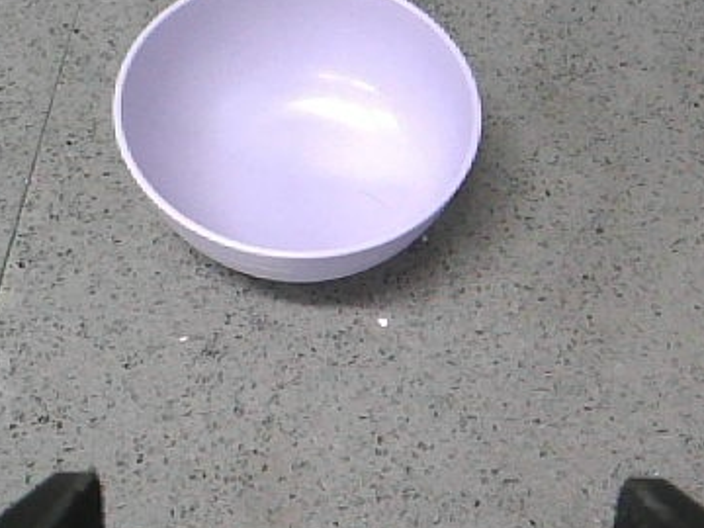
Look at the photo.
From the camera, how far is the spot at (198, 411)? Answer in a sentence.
The distance from the camera to the spot at (198, 411) comes out to 35.1 cm.
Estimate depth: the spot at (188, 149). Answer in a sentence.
Relative to the camera, the spot at (188, 149) sits at a depth of 38.2 cm.
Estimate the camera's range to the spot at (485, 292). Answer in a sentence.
From the viewpoint of this photo, the spot at (485, 292) is 38.5 cm away.
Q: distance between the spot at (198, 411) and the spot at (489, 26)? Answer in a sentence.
Taking depth into account, the spot at (198, 411) and the spot at (489, 26) are 23.2 cm apart.
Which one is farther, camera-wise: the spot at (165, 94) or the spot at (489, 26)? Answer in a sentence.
From the camera's viewpoint, the farther of the spot at (165, 94) and the spot at (489, 26) is the spot at (489, 26).
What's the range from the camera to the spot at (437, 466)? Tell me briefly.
The depth at the spot at (437, 466) is 34.6 cm.
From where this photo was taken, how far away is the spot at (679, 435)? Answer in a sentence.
The spot at (679, 435) has a depth from the camera of 35.9 cm.
